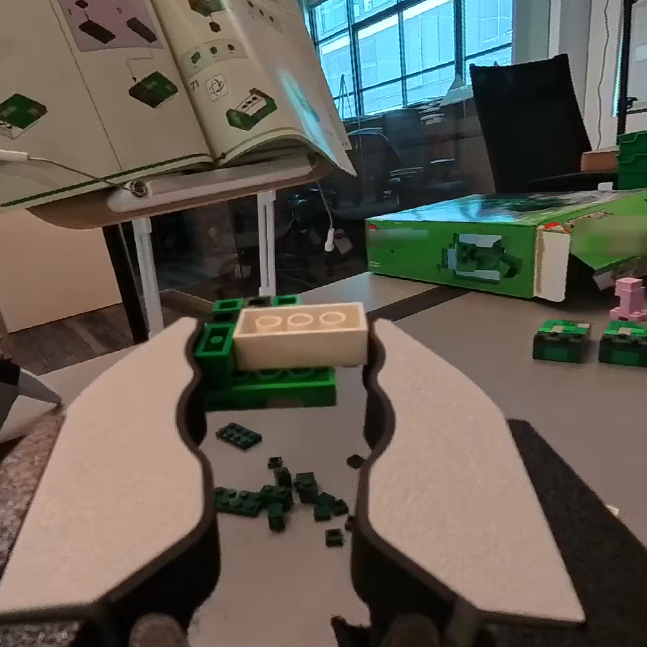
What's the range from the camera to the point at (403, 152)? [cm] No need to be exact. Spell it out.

four hundred eight centimetres

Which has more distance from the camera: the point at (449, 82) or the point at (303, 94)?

the point at (449, 82)

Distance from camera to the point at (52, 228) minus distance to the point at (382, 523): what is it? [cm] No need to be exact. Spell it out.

three hundred thirty-three centimetres

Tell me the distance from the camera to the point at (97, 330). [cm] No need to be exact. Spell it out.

three hundred twelve centimetres

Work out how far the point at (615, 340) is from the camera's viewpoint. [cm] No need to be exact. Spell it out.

thirty-seven centimetres

